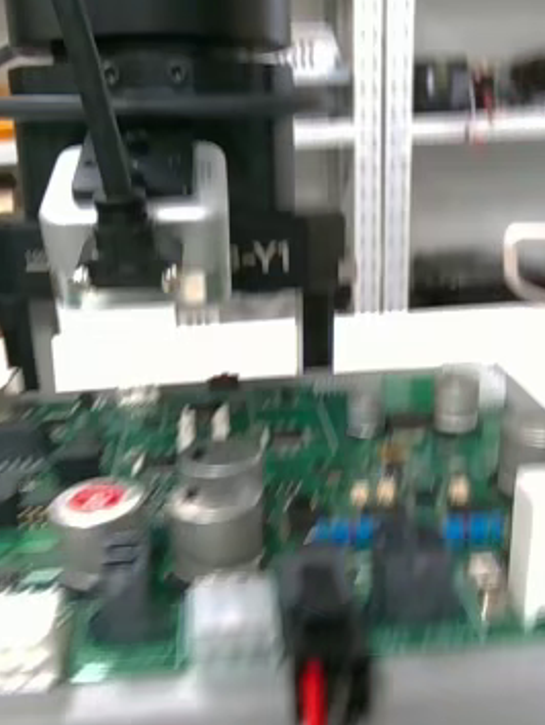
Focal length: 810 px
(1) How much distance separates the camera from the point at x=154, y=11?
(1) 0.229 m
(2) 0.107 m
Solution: 1
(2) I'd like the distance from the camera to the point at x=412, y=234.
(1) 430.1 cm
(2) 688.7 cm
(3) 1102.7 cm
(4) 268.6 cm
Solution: 4
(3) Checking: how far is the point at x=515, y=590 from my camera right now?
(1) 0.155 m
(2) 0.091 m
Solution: 1
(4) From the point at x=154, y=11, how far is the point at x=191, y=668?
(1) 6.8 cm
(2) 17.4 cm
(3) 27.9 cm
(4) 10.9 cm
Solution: 2
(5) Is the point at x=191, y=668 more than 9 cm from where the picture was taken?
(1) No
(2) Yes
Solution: 2
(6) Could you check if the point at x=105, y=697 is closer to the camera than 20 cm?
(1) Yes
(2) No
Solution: 1
